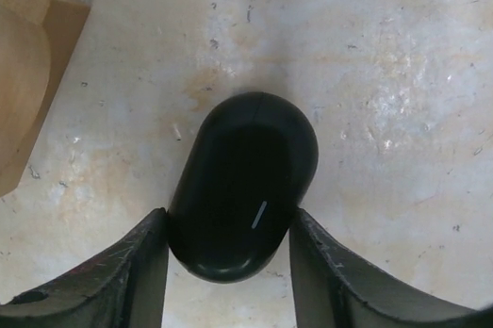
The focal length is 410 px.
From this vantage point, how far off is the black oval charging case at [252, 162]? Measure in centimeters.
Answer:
Its depth is about 12.6 cm.
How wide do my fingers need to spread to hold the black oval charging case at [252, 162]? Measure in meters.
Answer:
About 0.038 m.
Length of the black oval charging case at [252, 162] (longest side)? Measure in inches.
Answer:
I'd say 2.5 in.
